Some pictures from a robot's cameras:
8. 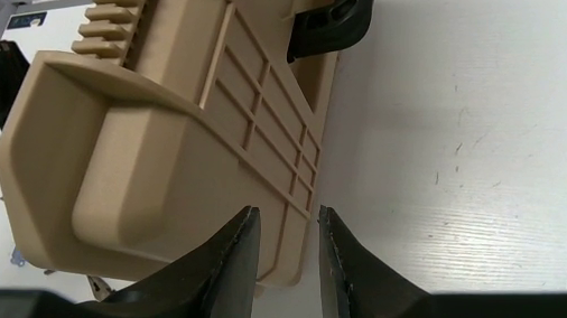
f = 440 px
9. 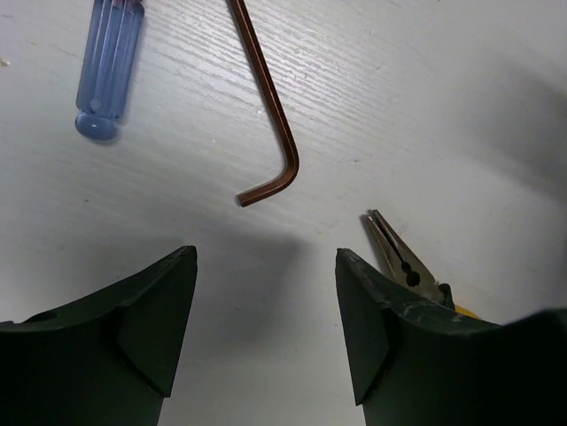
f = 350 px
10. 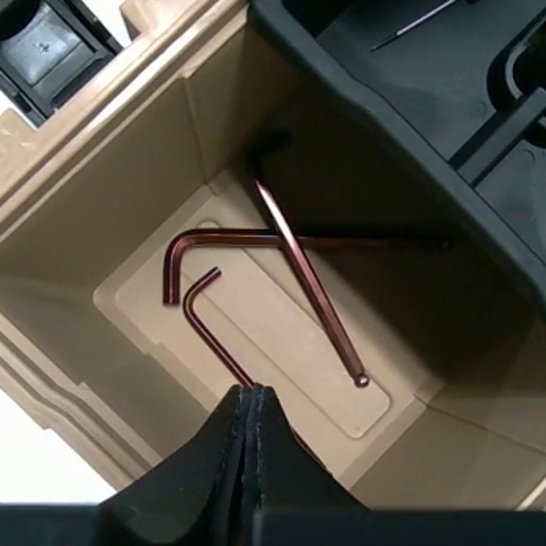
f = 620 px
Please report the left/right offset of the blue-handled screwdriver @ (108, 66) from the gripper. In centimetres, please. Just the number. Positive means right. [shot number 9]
-6.1
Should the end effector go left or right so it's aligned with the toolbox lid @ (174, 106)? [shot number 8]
left
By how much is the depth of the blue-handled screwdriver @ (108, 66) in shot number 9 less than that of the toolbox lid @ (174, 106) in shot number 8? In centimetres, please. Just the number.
2.7
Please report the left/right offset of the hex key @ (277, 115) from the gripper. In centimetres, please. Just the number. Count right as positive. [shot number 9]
0.5
